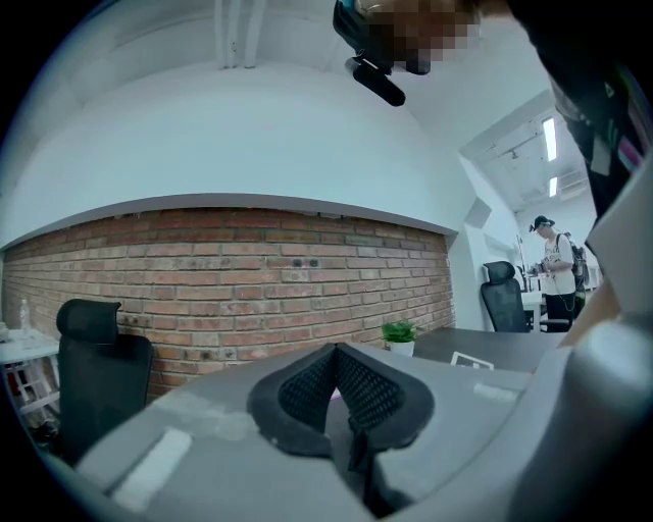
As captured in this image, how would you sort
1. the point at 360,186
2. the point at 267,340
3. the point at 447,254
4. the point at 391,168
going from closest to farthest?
the point at 267,340 < the point at 360,186 < the point at 391,168 < the point at 447,254

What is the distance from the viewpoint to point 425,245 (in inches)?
36.15

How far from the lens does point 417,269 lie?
2.796 feet

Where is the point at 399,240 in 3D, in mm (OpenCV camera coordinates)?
(406, -137, 831)

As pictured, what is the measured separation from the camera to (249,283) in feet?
1.77

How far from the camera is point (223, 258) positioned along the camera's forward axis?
0.52 m

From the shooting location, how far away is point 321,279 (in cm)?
63.8

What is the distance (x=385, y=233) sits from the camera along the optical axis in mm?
801

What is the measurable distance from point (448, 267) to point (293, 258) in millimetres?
1108

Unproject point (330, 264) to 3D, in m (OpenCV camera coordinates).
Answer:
(0.007, 0.003, 0.662)

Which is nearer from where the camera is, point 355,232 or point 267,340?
point 267,340

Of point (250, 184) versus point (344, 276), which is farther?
point (344, 276)

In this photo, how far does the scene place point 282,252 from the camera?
1.967 ft

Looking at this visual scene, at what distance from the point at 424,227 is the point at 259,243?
35.72 inches

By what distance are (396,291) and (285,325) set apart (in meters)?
0.57

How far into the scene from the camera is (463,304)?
87.2 centimetres

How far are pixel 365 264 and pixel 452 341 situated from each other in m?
0.63

